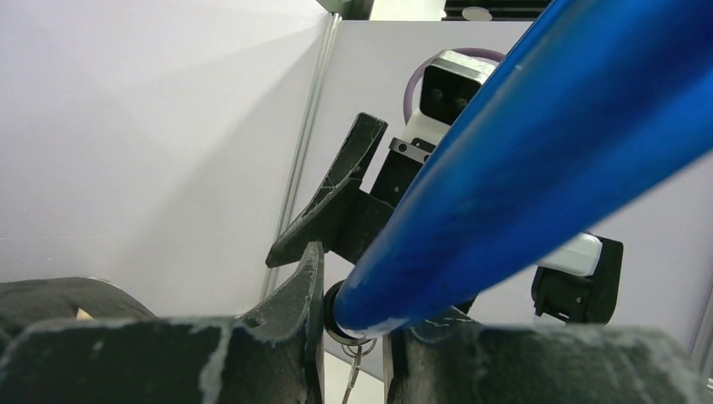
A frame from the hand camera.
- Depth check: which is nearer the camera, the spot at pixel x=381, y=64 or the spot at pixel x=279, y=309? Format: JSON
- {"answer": "spot at pixel x=279, y=309"}
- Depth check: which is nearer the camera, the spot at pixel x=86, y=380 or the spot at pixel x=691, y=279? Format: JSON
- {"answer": "spot at pixel x=86, y=380"}
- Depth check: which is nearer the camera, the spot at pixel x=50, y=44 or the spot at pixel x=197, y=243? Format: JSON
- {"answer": "spot at pixel x=50, y=44"}
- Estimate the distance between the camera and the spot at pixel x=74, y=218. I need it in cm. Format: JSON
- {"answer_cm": 64.7}
